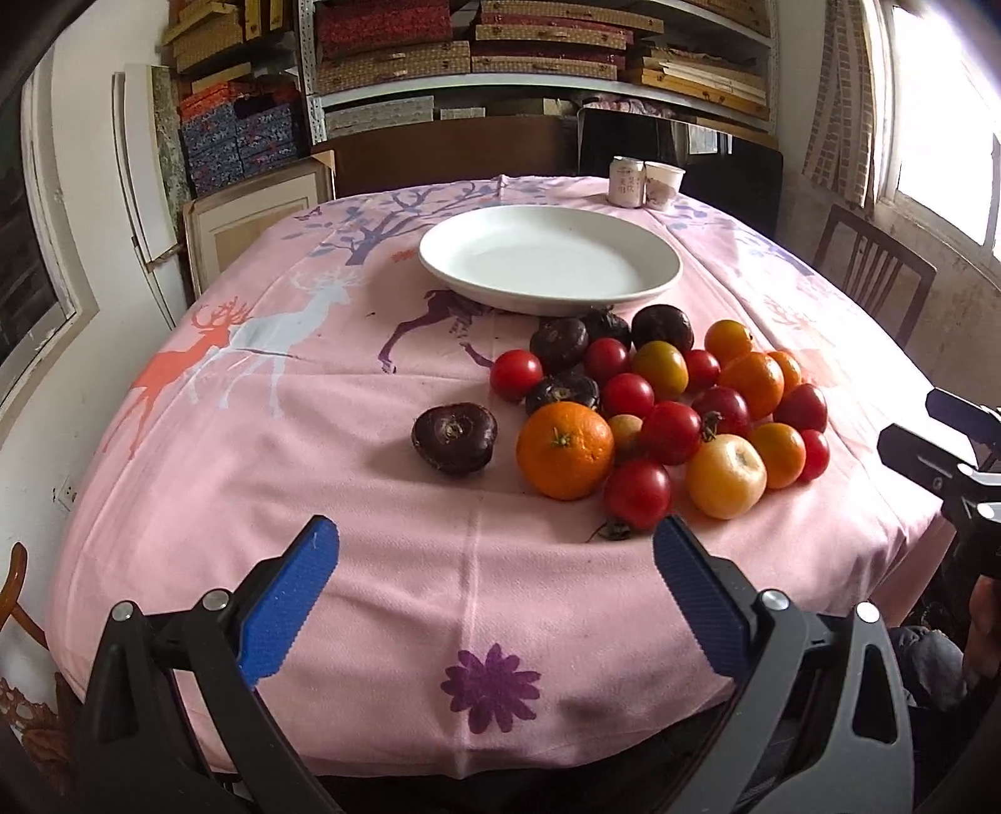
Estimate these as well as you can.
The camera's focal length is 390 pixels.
A mislabeled point sits on the dark chestnut at pixel (453, 436) although it was supposed to mark the yellow fruit at pixel (658, 360). Is the mistake an offset to the right or left? left
Suppose someone mistakenly exchanged the positions of the dark chestnut at pixel (453, 436) and the yellow fruit at pixel (658, 360). Would the yellow fruit at pixel (658, 360) end up on the right or left of the dark chestnut at pixel (453, 436) from this camera's view? left
